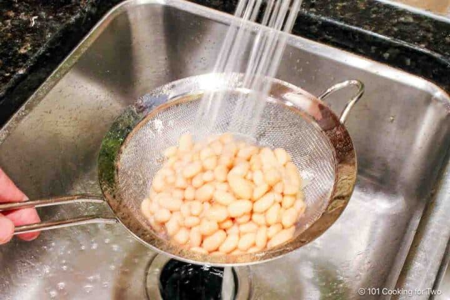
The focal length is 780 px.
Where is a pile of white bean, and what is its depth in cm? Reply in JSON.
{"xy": [225, 195], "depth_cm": 57.4}
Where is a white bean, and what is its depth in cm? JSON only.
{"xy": [281, 237], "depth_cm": 55.1}
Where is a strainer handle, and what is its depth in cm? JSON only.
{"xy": [351, 100], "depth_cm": 58.4}
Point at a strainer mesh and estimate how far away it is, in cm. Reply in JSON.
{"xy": [265, 134], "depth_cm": 63.9}
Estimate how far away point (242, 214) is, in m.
0.57
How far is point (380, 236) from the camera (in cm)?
65.2
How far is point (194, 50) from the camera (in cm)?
71.8
